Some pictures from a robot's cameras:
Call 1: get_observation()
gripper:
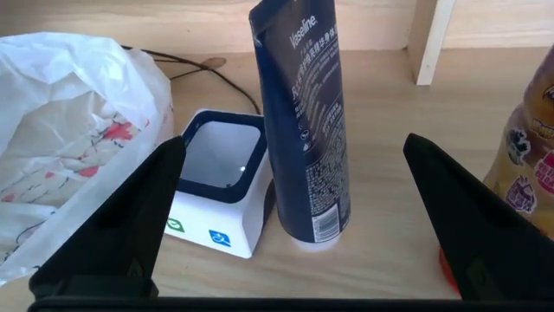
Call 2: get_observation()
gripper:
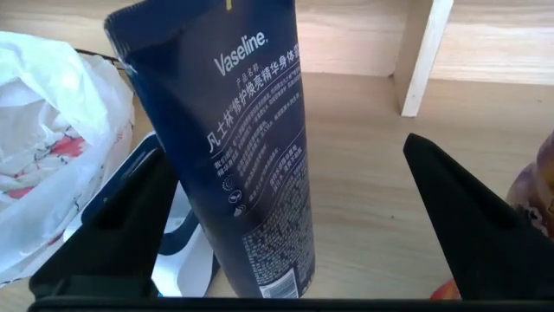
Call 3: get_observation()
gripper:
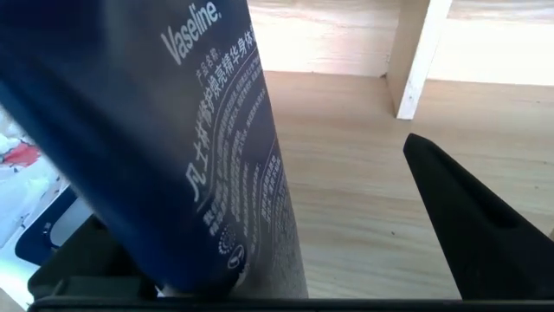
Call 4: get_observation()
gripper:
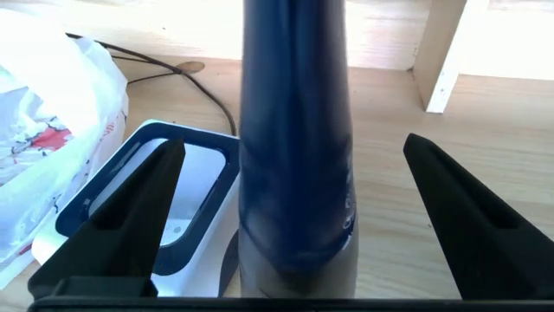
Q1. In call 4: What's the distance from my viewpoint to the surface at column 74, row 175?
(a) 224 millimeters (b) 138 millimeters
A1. a

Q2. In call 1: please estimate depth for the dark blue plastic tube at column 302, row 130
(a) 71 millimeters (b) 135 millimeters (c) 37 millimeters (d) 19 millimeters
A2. b

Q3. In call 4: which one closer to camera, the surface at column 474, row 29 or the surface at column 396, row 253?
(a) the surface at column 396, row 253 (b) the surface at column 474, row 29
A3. a

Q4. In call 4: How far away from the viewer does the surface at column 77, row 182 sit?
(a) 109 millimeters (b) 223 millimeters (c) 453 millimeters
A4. b

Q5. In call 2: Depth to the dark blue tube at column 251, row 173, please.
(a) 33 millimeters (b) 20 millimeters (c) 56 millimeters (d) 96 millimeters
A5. d

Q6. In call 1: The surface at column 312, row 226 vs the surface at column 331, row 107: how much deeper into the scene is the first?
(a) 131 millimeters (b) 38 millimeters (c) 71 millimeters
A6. b

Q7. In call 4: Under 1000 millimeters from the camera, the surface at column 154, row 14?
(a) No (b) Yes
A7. b

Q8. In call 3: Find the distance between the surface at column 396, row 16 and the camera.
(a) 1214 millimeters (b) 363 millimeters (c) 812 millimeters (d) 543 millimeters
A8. b

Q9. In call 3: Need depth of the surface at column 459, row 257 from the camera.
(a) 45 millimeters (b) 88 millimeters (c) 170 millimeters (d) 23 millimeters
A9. b

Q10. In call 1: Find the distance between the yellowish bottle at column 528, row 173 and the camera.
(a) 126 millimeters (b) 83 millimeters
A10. a

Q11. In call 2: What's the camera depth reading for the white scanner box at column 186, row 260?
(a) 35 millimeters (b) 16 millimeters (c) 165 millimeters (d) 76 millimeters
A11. c

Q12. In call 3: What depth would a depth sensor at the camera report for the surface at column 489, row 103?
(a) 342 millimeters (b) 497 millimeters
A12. a

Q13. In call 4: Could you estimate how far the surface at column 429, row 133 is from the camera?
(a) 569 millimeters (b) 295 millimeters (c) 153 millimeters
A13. b

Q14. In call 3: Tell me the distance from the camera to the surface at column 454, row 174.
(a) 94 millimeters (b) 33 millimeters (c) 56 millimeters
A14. a

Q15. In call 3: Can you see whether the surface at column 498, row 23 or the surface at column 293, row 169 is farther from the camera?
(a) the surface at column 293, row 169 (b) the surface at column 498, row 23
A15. b

